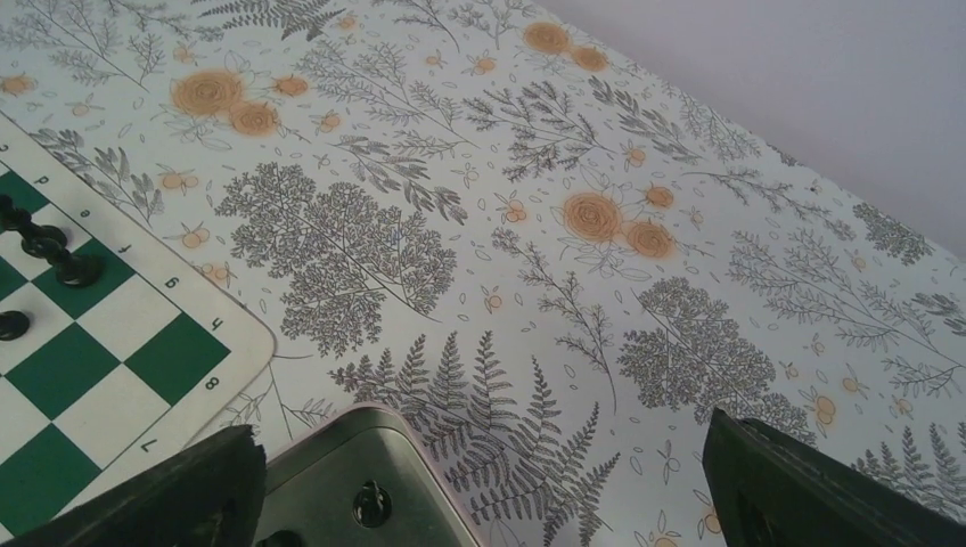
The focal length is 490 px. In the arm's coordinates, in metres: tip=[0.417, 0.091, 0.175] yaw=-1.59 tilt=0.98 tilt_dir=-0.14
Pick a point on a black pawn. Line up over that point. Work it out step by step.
Black pawn: at (15, 321)
Going straight down, the gripper lands at: (444, 515)
Error right in the picture: about -0.223 m
Error up in the picture: about 0.085 m
Picture right, in the arm's axes = (cos(yaw), sin(yaw)) = (cos(-1.59), sin(-1.59)) = (-0.019, -1.000)
Picture up, in the arm's axes = (-sin(yaw), cos(yaw)) = (1.000, -0.019)
Move = error right * picture right + error up * picture up = -0.223 * (-0.019, -1.000) + 0.085 * (1.000, -0.019) = (0.089, 0.221) m
New position = tip + move = (0.417, 0.091) + (0.089, 0.221) = (0.506, 0.312) m
Distance to move = sqrt(0.089^2 + 0.221^2) = 0.238 m
Lined up to begin with (within 0.02 m)? 0.238 >= 0.02, so no
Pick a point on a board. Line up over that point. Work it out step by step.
Board: at (142, 348)
Going straight down, the gripper lands at: (444, 515)
Error right in the picture: about -0.161 m
Error up in the picture: about 0.076 m
Picture right, in the arm's axes = (cos(yaw), sin(yaw)) = (cos(-1.59), sin(-1.59)) = (-0.019, -1.000)
Picture up, in the arm's axes = (-sin(yaw), cos(yaw)) = (1.000, -0.019)
Move = error right * picture right + error up * picture up = -0.161 * (-0.019, -1.000) + 0.076 * (1.000, -0.019) = (0.079, 0.160) m
New position = tip + move = (0.417, 0.091) + (0.079, 0.160) = (0.496, 0.251) m
Distance to move = sqrt(0.079^2 + 0.160^2) = 0.178 m
Lined up to begin with (within 0.02 m)? 0.178 >= 0.02, so no
